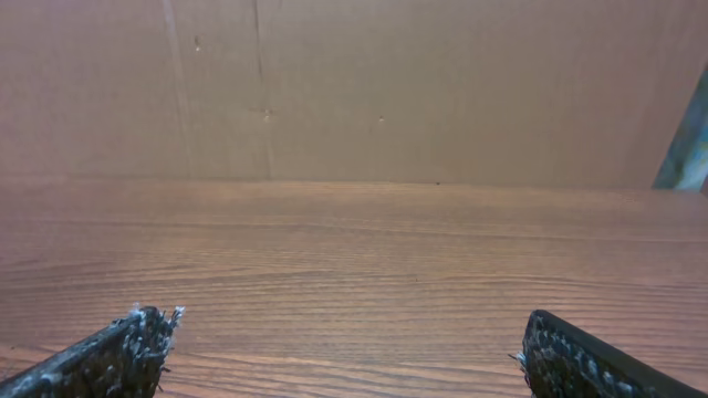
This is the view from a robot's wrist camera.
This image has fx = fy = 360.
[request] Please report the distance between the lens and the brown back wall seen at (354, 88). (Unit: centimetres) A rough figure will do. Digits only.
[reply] 56
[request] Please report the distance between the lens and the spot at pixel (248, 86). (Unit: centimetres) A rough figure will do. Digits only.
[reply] 57
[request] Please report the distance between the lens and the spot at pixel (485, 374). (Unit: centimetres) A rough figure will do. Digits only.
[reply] 29
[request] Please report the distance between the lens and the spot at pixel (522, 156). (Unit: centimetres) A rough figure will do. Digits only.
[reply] 59
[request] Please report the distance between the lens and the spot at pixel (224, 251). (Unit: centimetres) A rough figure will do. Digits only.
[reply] 44
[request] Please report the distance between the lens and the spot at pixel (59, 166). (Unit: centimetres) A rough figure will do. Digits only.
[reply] 65
